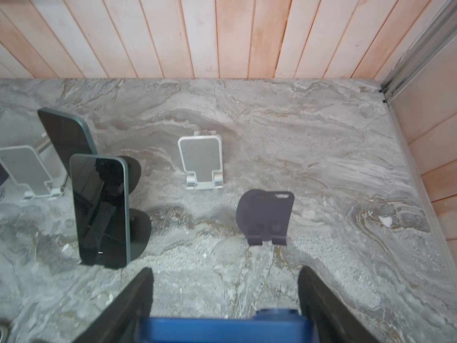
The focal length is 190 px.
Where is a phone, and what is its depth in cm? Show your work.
Position in the image: (98, 173)
Endpoints: (98, 155), (102, 264)
Size in pixels = sqrt((102 - 98)^2 + (264 - 155)^2) = 109 px
Physical size ≈ 14.3 cm
Depth = focal length * physical size / size in pixels = 190 * 14.3 / 109 = 24.9 cm
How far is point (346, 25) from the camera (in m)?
0.38
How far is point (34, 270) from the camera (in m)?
0.32
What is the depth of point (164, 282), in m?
0.30
